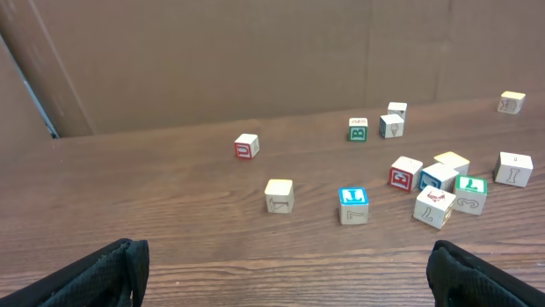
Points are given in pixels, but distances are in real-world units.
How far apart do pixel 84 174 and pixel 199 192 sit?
0.780ft

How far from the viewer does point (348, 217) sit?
318mm

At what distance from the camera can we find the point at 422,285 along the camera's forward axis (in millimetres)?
251

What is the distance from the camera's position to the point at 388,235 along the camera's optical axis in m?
0.30

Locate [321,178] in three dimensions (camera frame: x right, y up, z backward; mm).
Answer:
(70, -35, -408)

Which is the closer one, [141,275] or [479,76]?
[141,275]

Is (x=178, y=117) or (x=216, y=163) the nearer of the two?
(x=216, y=163)

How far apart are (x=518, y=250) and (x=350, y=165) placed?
21.2cm

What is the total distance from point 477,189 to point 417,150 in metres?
0.14

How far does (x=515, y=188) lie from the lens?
1.117 ft

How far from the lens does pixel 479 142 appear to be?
0.44 metres

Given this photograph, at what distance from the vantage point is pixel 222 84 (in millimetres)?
605

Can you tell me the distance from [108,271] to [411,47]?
23.95 inches

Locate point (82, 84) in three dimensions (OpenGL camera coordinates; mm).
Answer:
(-422, 152, -635)

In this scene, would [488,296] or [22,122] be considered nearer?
[488,296]

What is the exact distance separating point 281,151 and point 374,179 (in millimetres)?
159

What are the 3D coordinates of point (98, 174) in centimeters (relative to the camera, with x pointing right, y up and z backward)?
(-30.0, -3.6, -49.3)

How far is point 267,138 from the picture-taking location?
20.89 inches

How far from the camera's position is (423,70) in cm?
56.5

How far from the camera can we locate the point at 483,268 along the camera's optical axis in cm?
7.0

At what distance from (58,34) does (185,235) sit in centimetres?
52.9

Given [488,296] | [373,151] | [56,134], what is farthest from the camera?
[56,134]

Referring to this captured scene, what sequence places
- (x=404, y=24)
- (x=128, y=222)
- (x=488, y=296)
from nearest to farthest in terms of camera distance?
(x=488, y=296), (x=128, y=222), (x=404, y=24)
